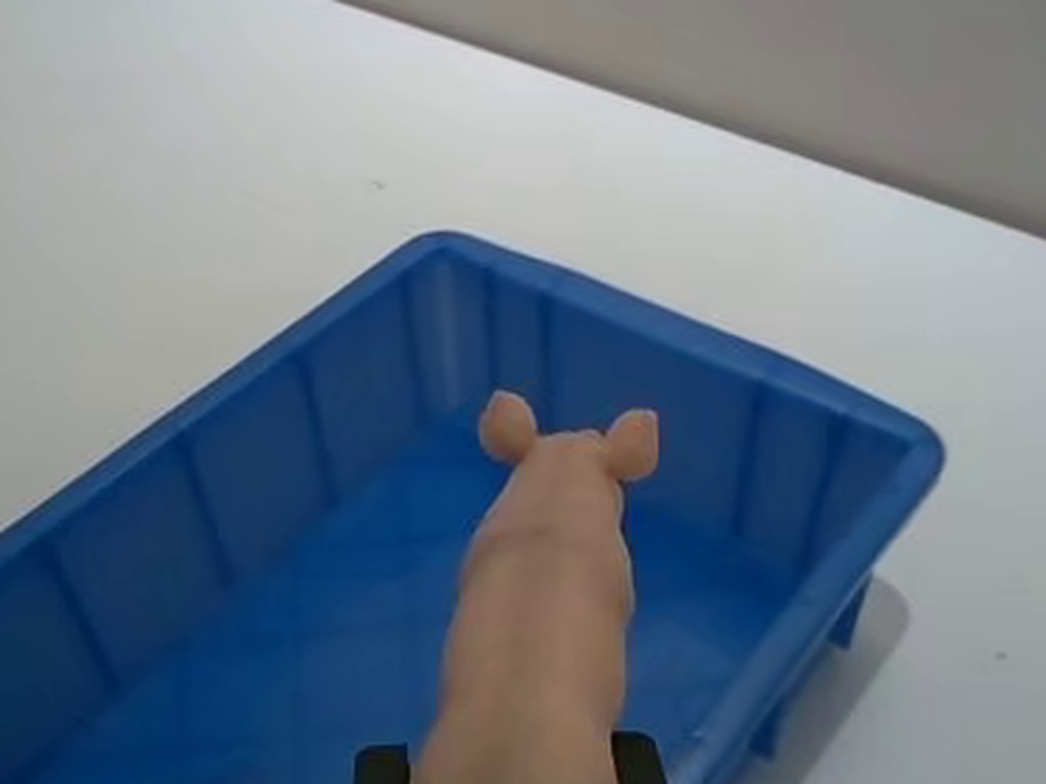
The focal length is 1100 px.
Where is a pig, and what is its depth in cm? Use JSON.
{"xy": [514, 777], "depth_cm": 15.2}
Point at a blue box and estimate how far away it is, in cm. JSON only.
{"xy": [118, 718], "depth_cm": 31.5}
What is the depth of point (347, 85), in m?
0.591
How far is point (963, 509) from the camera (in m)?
0.360
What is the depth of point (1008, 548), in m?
0.348
